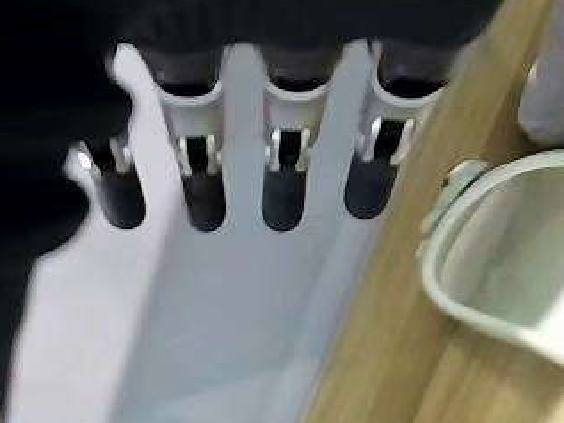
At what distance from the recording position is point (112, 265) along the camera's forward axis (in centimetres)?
50.0

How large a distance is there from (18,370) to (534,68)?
478mm

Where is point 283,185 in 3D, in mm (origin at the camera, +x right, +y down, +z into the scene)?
(0, -7, 174)

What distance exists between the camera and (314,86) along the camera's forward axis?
0.456 feet

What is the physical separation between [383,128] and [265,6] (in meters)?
0.074

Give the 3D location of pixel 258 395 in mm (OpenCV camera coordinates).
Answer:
(-22, 180, 530)

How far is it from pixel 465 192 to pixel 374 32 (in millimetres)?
219

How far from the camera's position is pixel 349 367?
0.404 metres

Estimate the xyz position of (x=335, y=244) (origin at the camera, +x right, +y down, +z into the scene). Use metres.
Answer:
(0.048, 0.031, 0.516)

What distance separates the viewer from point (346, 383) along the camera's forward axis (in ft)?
1.332

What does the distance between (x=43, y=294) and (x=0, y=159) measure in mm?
487

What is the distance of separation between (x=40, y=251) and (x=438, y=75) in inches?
3.48

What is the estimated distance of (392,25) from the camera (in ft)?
0.273

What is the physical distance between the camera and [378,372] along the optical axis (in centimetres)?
40.7

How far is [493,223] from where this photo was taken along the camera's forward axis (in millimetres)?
282

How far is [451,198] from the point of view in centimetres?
29.7

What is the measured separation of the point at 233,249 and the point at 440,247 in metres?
0.251

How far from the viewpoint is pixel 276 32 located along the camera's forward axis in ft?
0.263
